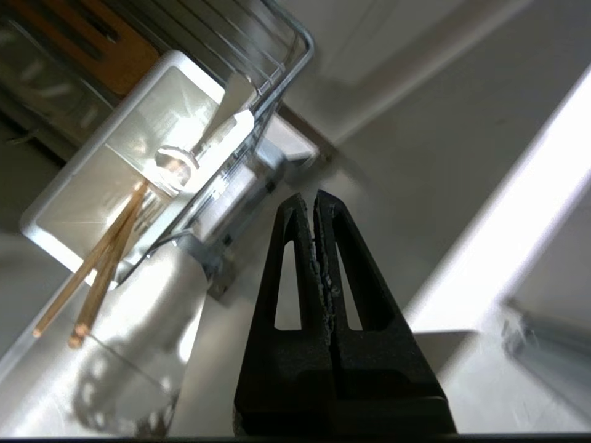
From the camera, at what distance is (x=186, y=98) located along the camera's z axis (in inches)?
12.89

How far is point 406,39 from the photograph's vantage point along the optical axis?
1.307ft

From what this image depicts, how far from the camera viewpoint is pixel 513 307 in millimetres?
421

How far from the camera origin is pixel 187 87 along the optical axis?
0.321m

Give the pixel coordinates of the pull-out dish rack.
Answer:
(279,56)

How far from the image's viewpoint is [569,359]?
0.330 meters

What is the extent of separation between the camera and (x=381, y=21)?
39.1 centimetres

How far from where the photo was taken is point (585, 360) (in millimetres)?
318
